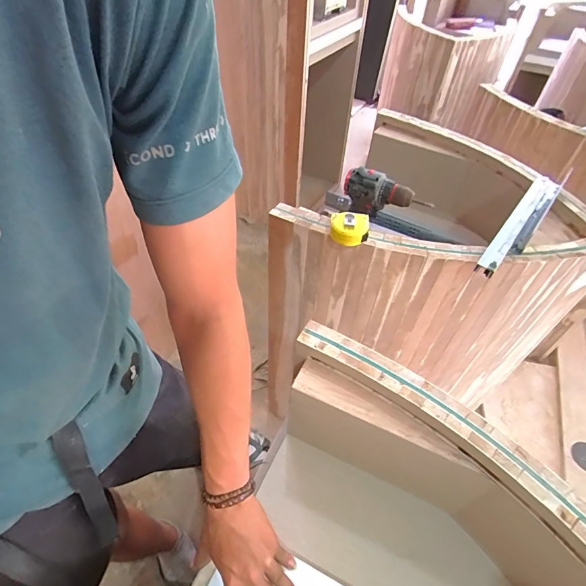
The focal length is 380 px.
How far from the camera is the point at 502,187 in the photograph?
95.7 centimetres

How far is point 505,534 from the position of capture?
0.477 m

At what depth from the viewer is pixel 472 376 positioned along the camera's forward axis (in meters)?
1.023

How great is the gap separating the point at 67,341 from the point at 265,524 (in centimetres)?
32.9

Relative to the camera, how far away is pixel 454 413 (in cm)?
45.6

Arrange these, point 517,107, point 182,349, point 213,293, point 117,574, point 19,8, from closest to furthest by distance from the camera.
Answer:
1. point 19,8
2. point 213,293
3. point 182,349
4. point 117,574
5. point 517,107

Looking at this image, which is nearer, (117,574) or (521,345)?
(521,345)

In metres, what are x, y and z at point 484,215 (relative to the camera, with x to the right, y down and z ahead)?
(0.527, -0.212, 1.033)

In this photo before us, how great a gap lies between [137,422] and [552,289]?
2.457 feet

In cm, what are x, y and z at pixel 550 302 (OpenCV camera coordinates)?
(52.9, 2.0, 77.2)

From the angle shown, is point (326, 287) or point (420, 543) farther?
point (326, 287)

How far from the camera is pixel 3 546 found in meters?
0.389

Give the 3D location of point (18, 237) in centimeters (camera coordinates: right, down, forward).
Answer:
(-14.8, -3.0, 20.3)

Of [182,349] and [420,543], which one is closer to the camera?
[182,349]

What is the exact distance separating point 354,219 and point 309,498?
45.7cm

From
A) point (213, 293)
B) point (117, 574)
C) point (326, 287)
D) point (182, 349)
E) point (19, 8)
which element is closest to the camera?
point (19, 8)

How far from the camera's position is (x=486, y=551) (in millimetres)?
520

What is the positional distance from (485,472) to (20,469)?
492 mm

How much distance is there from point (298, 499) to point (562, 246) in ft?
2.088

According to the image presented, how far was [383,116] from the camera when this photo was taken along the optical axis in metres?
1.148

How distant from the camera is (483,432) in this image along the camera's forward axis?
0.441 m

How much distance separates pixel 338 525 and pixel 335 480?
6.1 cm

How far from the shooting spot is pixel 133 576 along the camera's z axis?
1.072 meters
